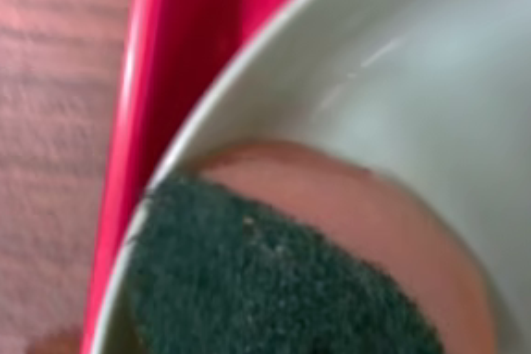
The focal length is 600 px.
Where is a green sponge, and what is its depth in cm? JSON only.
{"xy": [284, 332], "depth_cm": 7.1}
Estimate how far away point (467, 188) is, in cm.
8.9
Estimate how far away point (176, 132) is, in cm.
9.0
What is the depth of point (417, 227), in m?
0.09
